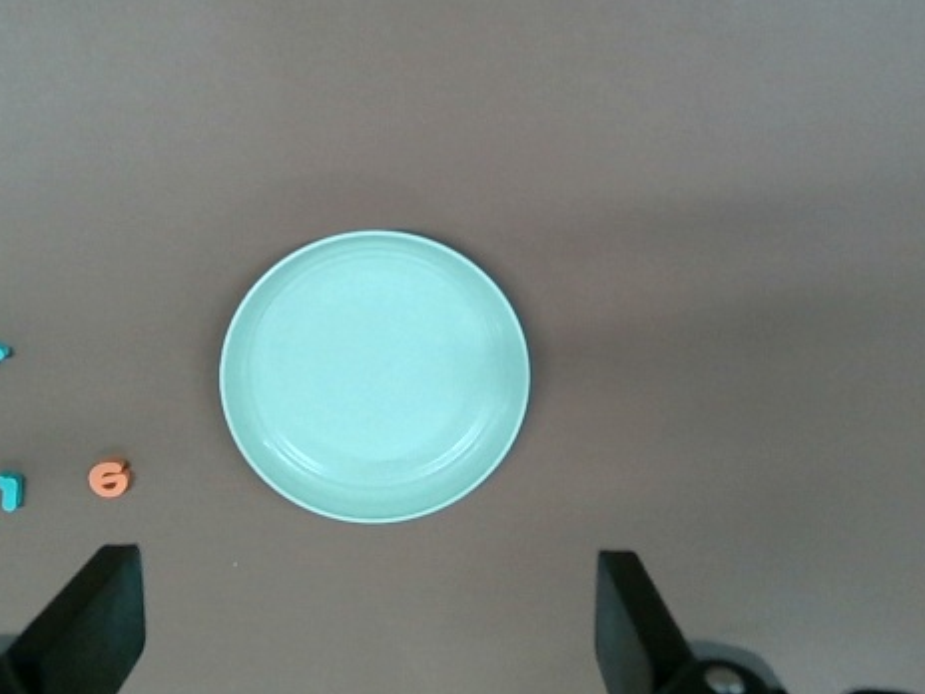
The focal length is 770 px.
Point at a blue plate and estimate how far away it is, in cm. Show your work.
Pixel: (375, 361)
Edges: (220, 376), (529, 376)
Size in pixels = 529 - 220 = 309 px
Real size ≈ 19.9 cm
Depth = focal length × real size / size in pixels = 770 × 19.9 / 309 = 49.6 cm
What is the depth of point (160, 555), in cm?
54.6
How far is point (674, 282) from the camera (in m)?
0.519
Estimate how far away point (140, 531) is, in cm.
54.1
